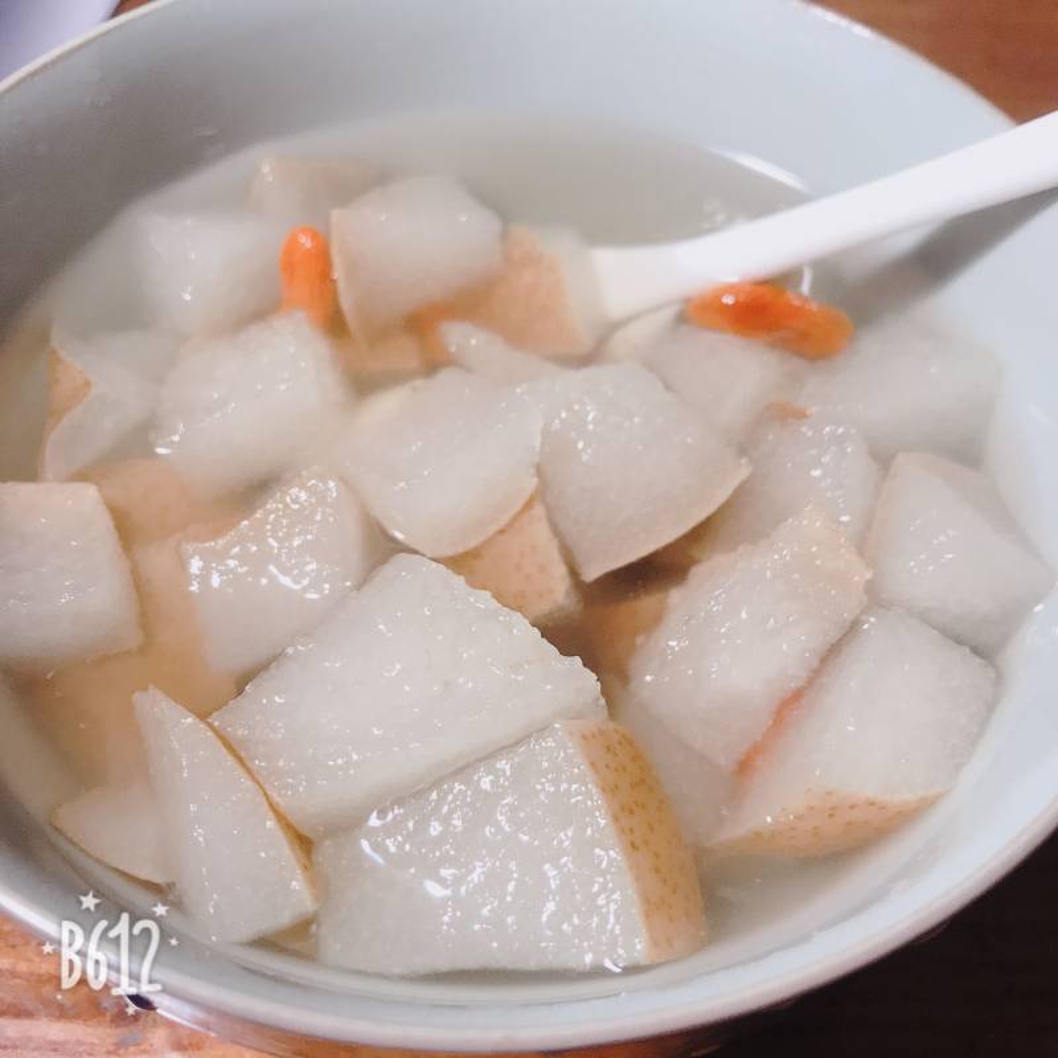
In this picture, how far from the camera is the pear chunk at (519, 866)? Report lengths in mm. Just the number. Answer: 171
